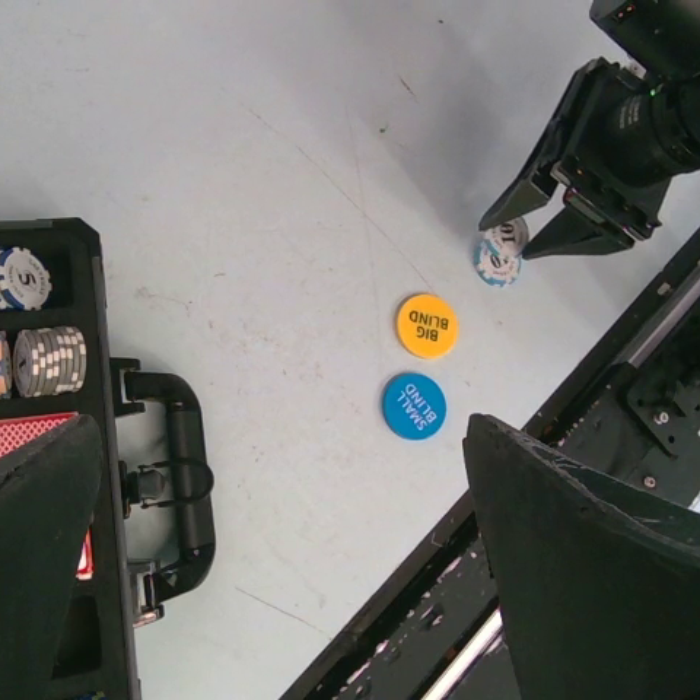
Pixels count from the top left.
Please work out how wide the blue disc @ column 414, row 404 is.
About 5.0 cm, judging by the image.
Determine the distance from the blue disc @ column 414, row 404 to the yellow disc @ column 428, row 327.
That's roughly 6.1 cm.
